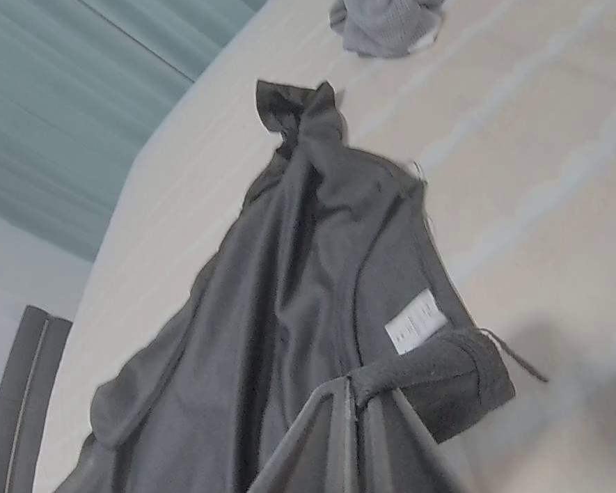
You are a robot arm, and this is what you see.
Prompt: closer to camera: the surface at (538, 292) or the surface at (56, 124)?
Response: the surface at (538, 292)

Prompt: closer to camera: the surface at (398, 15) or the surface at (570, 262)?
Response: the surface at (570, 262)

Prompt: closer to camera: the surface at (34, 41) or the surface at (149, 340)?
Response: the surface at (149, 340)

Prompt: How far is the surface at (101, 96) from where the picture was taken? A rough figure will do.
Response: about 1519 mm

